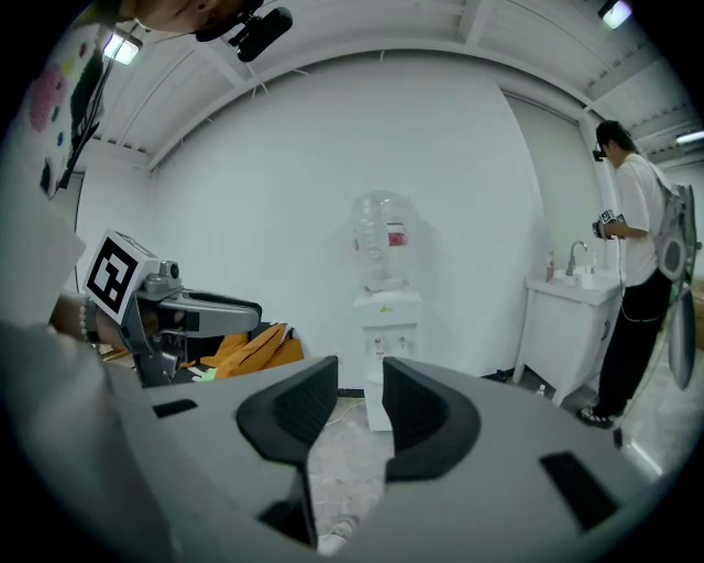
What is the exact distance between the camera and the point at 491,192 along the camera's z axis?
79.4cm

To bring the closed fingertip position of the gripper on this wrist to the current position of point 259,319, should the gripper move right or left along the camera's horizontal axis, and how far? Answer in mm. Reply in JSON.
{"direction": "left", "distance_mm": 107}

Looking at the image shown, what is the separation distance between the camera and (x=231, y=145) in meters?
1.014

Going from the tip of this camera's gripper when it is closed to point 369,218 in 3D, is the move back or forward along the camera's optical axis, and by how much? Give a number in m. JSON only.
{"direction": "forward", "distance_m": 0.597}

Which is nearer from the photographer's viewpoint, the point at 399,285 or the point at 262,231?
the point at 399,285

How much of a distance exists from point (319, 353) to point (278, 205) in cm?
105.5

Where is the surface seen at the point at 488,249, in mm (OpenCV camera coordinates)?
(793, -173, 842)

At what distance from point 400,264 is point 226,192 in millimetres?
1455

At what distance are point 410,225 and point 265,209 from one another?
0.958 m

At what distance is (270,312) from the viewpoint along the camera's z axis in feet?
3.617

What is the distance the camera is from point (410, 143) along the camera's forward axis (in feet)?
2.731

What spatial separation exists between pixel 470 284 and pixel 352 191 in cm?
89.7

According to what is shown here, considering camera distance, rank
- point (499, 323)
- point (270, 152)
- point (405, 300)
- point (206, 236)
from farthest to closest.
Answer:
1. point (206, 236)
2. point (270, 152)
3. point (499, 323)
4. point (405, 300)

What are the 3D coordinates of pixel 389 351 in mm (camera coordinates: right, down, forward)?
(154, 347, 738)

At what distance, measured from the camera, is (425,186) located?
859 millimetres

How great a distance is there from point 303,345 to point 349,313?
1.410ft

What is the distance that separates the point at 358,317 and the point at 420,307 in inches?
10.56

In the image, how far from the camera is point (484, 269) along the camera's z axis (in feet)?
2.827

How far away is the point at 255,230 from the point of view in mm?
1050

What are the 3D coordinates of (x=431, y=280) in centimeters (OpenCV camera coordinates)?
(43.4, 1.9, 92.2)

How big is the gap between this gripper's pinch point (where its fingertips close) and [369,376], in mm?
777

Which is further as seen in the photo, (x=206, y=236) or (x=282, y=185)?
(x=206, y=236)

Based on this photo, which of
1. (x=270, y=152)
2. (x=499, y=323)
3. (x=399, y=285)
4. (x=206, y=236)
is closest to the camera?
(x=399, y=285)

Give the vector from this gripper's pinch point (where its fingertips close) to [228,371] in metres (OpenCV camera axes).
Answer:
(-0.501, 0.315, 0.400)

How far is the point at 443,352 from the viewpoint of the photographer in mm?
960

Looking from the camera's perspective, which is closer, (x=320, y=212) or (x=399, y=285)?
(x=399, y=285)

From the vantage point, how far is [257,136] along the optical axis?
971 millimetres
